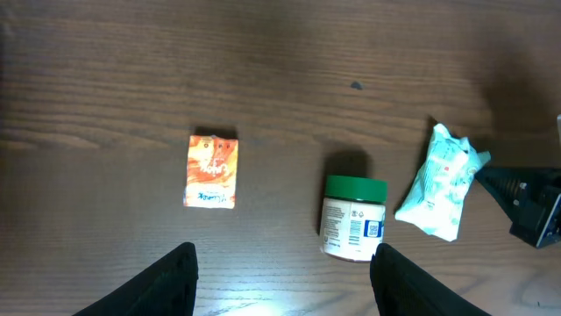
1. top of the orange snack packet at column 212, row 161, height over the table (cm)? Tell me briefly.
Its top is 2.9 cm up.
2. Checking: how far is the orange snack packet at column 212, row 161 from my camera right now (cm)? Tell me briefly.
The orange snack packet at column 212, row 161 sits about 29.9 cm away.
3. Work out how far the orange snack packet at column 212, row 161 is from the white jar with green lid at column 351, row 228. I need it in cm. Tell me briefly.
Approximately 15.8 cm.
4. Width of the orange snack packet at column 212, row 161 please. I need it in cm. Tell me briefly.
5.0 cm wide.
